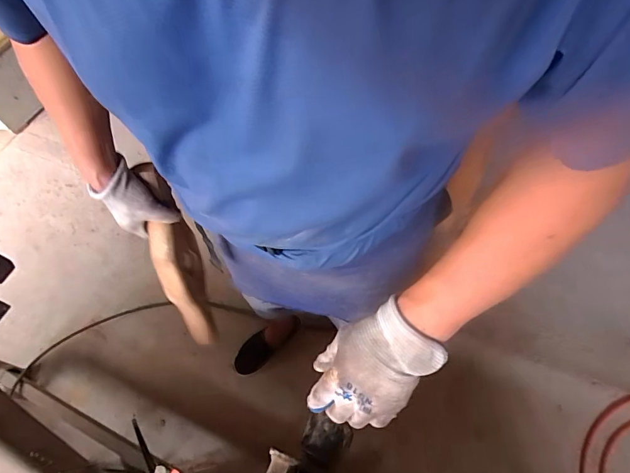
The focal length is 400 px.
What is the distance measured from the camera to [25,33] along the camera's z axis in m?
0.36

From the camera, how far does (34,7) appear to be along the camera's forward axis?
24.8cm

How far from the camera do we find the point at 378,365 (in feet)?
1.33

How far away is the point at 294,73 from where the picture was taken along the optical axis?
20.6cm

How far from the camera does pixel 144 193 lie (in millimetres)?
609

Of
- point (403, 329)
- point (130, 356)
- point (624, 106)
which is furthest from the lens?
point (130, 356)

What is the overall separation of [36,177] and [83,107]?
154.4cm

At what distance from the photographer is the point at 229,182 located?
0.31m

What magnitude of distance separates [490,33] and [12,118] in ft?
7.32

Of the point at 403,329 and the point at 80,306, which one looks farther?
the point at 80,306

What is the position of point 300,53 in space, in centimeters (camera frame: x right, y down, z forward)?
(-0.8, -8.8, 19.6)

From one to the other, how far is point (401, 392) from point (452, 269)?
14.2 cm

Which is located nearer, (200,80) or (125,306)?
(200,80)

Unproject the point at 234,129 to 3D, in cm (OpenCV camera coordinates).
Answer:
(-5.4, -7.1, 26.5)

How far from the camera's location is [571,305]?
126.3cm

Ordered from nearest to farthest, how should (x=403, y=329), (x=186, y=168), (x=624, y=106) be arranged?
(x=624, y=106) → (x=186, y=168) → (x=403, y=329)

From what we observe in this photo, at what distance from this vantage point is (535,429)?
115.0 cm

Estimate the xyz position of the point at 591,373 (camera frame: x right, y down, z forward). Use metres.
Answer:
(0.822, 0.410, 1.209)

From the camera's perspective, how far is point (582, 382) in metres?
1.20

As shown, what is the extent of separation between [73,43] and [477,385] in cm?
130.0

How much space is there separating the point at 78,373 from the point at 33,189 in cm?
89.8

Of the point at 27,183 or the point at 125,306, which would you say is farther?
the point at 27,183

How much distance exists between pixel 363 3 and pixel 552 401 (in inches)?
53.11
